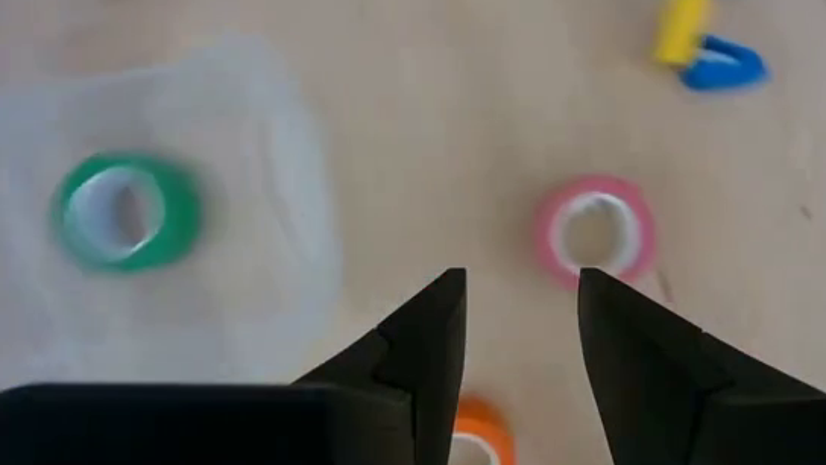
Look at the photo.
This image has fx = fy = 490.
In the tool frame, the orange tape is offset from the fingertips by 8 millimetres to the left, 138 millimetres down and 101 millimetres forward.
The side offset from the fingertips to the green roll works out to 200 millimetres to the left.
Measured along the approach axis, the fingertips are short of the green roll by 138 millimetres.
